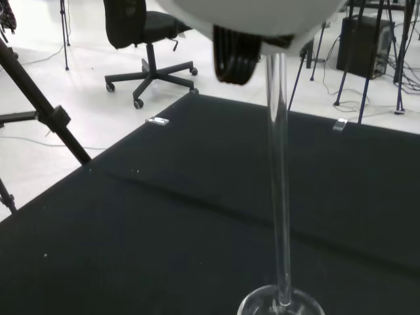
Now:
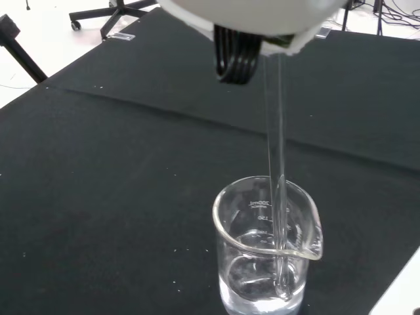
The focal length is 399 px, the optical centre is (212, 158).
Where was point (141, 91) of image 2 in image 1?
[174, 177]
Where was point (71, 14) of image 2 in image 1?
[106, 77]
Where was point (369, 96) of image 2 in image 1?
[383, 192]
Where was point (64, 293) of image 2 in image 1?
out of view
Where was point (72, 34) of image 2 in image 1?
[107, 96]
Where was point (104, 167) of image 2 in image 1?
[139, 253]
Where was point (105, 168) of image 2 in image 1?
[140, 255]
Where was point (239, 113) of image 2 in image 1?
[262, 203]
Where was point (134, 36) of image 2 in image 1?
[168, 121]
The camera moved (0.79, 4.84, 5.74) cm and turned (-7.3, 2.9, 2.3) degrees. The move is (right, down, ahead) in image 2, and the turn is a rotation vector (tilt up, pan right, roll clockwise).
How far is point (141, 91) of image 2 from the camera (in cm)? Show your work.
Match in image 1: (174, 177)
Lens distortion: small
Without the rotation = (174, 177) rotated by (7.3, -2.9, -2.3) degrees = (153, 128)
Parallax in y = 128 - 91 = 37 px
Pixels from centre = 128 - 158 = -30 px
Depth = (focal length * move down - pixels from centre * move ahead) / parallax = (399 * 4.84 - (-30) * 5.74) / 37 = (1931.16 - (-172.2)) / 37 = 2103.36 / 37 = 56.8 cm
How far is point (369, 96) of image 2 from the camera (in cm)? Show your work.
Match in image 1: (383, 192)
Lens distortion: small
Without the rotation = (383, 192) rotated by (7.3, -2.9, -2.3) degrees = (359, 135)
Parallax in y = 135 - 96 = 39 px
Pixels from centre = 135 - 158 = -23 px
Depth = (focal length * move down - pixels from centre * move ahead) / parallax = (399 * 4.84 - (-23) * 5.74) / 39 = (1931.16 - (-132.02)) / 39 = 2063.18 / 39 = 52.9 cm
